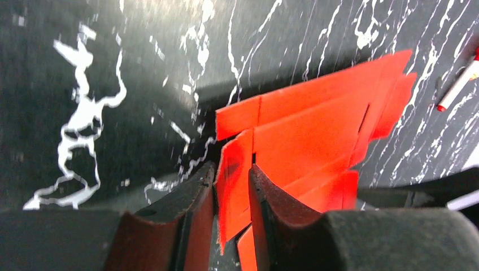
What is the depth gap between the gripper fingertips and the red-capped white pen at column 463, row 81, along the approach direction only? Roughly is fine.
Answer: About 17 centimetres along the axis.
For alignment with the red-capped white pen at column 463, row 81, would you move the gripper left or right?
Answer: Right, no doubt.
